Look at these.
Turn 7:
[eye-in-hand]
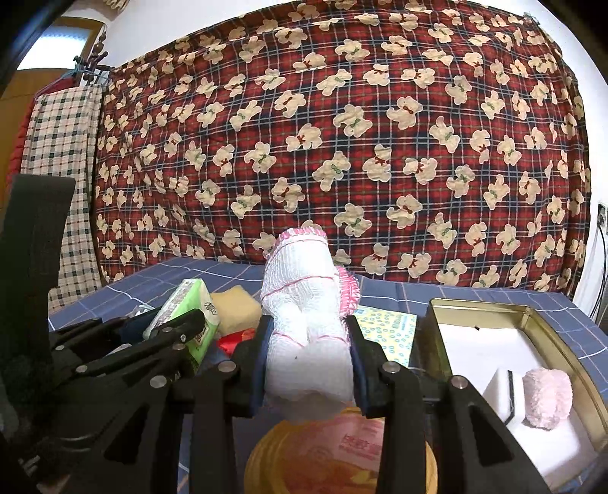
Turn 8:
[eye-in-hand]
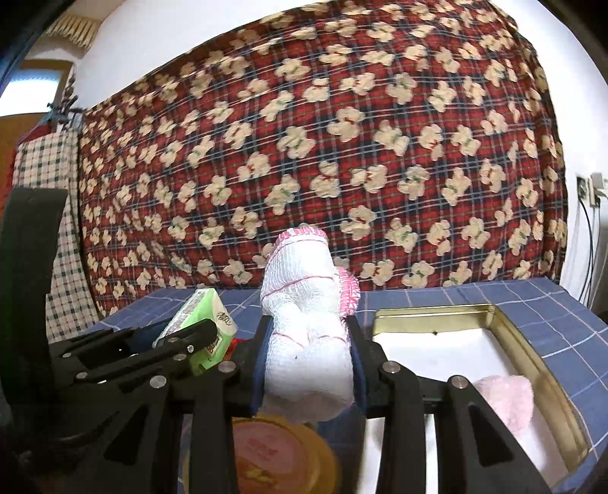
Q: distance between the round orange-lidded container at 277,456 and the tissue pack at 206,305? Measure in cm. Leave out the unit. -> 12.4
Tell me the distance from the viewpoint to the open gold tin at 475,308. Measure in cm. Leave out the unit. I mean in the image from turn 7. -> 27.3
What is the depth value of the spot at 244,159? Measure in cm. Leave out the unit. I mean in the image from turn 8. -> 46.4
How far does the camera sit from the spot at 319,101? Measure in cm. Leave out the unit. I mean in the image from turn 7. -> 39.7
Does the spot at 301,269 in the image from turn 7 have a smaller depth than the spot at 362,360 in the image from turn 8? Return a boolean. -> False
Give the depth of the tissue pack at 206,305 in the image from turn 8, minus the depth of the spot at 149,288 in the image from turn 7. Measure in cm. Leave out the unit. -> -23.9
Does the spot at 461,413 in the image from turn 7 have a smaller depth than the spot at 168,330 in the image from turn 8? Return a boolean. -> True
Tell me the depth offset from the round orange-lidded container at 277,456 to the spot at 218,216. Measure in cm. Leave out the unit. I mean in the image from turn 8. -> 39.6
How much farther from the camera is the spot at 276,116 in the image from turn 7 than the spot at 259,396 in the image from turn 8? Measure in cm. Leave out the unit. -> 34.8
